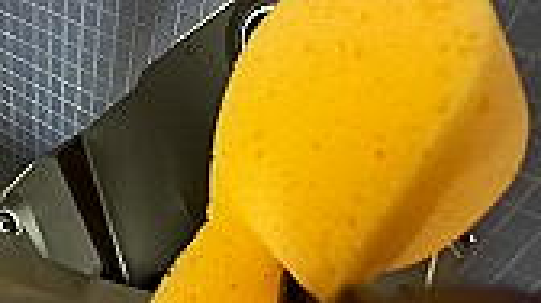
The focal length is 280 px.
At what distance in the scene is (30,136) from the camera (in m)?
0.877

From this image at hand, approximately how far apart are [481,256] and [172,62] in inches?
22.60

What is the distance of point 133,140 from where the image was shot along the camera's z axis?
37.8cm

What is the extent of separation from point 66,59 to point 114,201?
534 mm

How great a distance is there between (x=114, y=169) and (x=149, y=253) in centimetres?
13.2

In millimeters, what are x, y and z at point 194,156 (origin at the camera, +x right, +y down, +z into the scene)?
(-71, 2, 293)

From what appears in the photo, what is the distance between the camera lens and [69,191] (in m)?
0.411

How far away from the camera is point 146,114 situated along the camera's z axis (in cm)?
32.0

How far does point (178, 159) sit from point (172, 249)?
0.142m

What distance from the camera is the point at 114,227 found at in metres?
0.427

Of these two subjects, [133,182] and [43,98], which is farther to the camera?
[43,98]

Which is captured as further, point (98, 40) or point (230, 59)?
point (98, 40)

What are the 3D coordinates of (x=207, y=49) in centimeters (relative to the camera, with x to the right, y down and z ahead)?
(-5.3, -10.1, 27.1)

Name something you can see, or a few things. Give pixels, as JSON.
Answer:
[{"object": "orange sponge", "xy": [355, 146]}]

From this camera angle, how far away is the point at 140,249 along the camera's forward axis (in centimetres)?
40.3

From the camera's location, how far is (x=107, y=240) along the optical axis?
16.64 inches

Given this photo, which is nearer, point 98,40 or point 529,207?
point 529,207

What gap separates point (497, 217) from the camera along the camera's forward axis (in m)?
0.454
